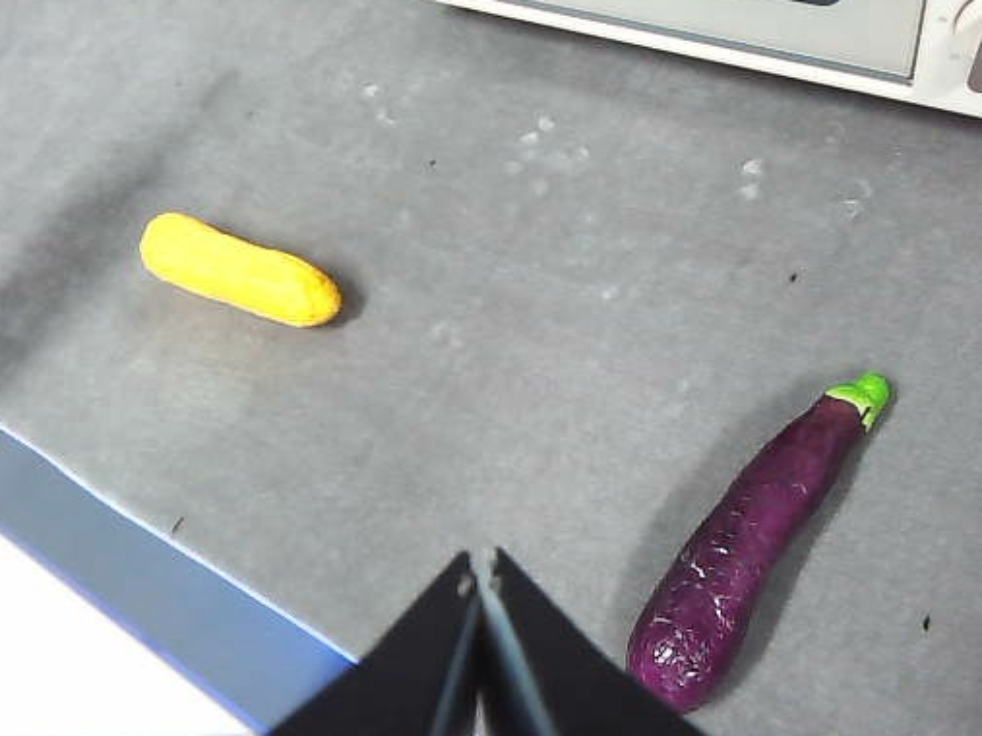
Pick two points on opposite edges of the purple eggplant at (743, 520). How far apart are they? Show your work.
True span ≈ 3.1 cm
Endpoints: (716, 504), (787, 547)
Span in the image = √((787 − 716)² + (547 − 504)²) = 83 px
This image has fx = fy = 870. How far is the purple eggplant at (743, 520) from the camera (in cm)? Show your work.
Distance = focal length × true span / span in the image = 870 × 3.1 / 83 = 32.5 cm
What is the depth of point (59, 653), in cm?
44.6
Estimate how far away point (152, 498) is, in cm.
46.3
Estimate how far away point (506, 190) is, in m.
0.485
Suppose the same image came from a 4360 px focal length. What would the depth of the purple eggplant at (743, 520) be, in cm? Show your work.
Distance = focal length × true span / span in the image = 4360 × 3.1 / 83 = 162.8 cm
